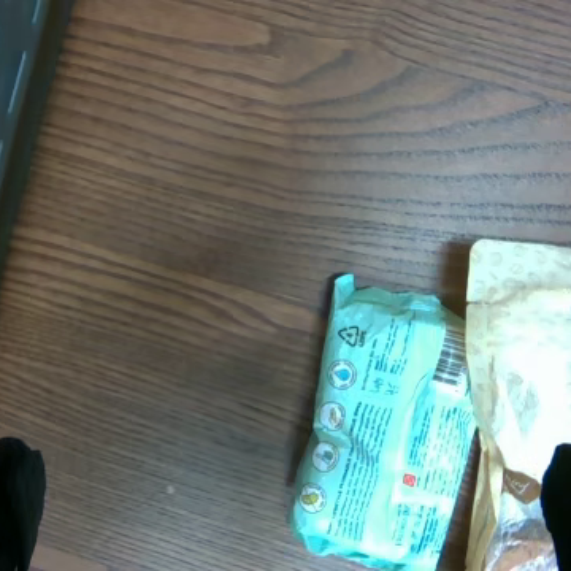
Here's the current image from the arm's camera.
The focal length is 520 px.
Would panning the wrist camera slightly right bring the barcode nearer the image centre?
1: no 2: yes
Answer: 2: yes
If the camera wanted to lean toward the teal packet @ column 384, row 462, which way would it lean, right or left?
1: right 2: left
Answer: 1: right
To grab the barcode, should the gripper move toward the left or right side of the image?
1: left 2: right
Answer: 2: right
If the gripper moved a little to the left in this view, would it get closer to the teal packet @ column 384, row 462?
1: yes 2: no
Answer: 2: no
